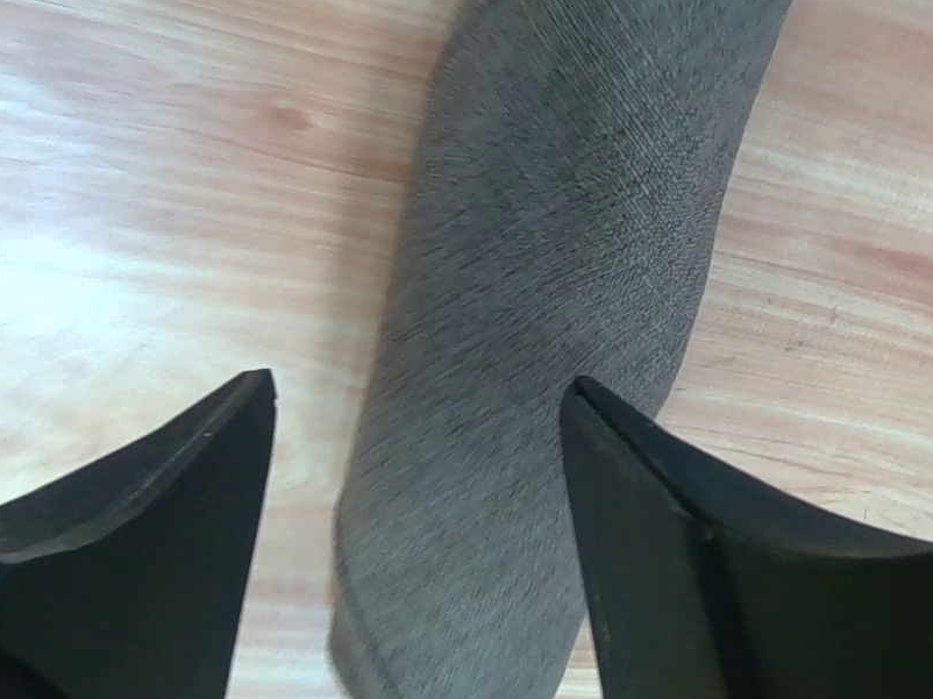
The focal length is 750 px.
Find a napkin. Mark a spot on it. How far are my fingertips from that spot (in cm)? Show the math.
Where the fingertips would meet: pixel (413, 388), depth: about 14.9 cm
Napkin: pixel (564, 235), depth: about 17.4 cm
Forward = object depth - fingertip depth = 17.4 - 14.9 = 2.5 cm
Right of the fingertips: about 3.5 cm
Down from the fingertips: about -3.3 cm
Total distance = sqrt(forward^2 + right^2 + down^2) = sqrt(2.5^2 + 3.5^2 + (-3.3)^2) = 5.4 cm
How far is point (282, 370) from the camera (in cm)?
19.7
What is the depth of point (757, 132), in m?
0.187
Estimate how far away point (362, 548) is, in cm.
19.7
